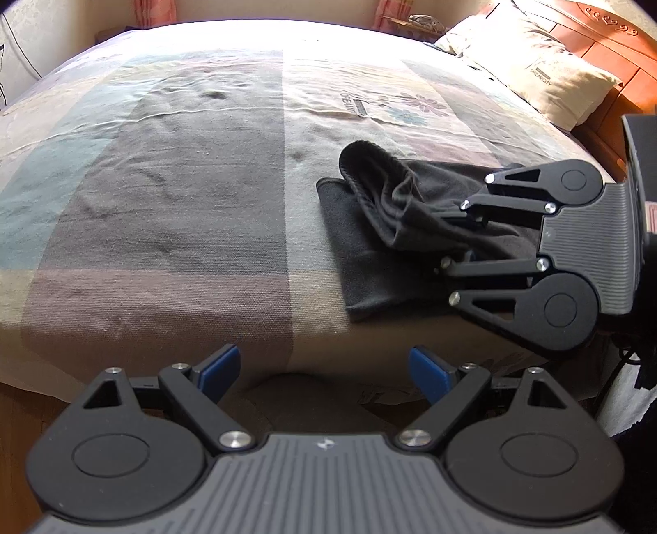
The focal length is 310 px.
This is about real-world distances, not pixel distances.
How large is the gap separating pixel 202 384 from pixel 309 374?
0.425 ft

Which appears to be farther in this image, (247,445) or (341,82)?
(341,82)

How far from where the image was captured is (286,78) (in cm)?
47.0

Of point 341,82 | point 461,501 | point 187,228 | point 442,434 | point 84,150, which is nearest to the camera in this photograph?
point 461,501

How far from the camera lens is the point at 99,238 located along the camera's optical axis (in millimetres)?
220

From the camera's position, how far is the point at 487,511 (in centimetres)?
3.8

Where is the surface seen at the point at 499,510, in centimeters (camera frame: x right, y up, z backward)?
(3.2, -4.2, -3.6)

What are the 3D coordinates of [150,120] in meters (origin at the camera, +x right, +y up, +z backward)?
(-0.244, 0.218, -0.335)

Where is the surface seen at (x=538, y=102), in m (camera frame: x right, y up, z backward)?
(0.785, 0.645, -0.779)

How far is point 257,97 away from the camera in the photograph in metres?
0.398

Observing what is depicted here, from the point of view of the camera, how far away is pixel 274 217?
0.260 metres

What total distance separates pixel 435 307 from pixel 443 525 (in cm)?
19.9

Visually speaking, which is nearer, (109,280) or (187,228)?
(109,280)

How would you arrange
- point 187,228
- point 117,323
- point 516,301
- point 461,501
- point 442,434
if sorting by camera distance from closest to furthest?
point 461,501
point 442,434
point 516,301
point 117,323
point 187,228

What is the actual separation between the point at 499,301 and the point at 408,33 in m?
2.232

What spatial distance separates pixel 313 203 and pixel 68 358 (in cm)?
25.6

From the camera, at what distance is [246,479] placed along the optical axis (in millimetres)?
50

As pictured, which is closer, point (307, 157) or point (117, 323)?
point (117, 323)

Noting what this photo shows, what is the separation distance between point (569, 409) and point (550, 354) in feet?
0.206

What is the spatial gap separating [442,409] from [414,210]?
13.9cm

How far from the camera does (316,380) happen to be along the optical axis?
22.7cm

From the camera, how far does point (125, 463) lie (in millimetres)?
46

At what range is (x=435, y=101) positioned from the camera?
1.758ft
